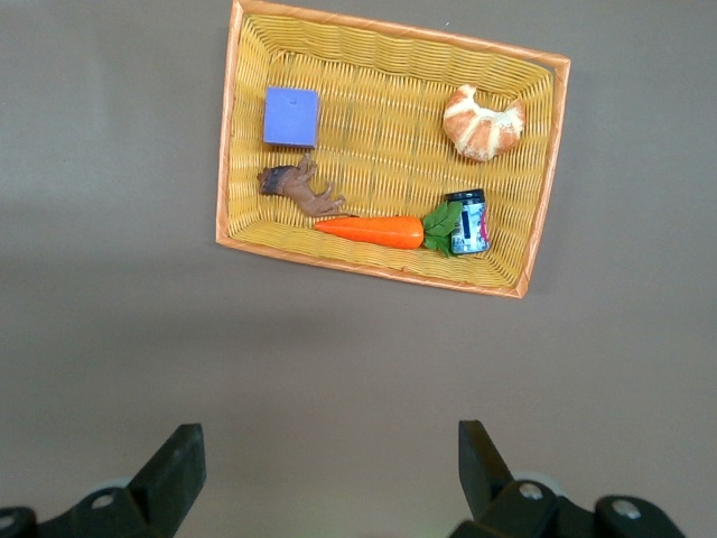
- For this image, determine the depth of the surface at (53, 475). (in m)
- 0.655 meters
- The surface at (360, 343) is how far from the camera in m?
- 0.611 meters
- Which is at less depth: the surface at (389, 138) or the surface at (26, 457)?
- The surface at (389, 138)
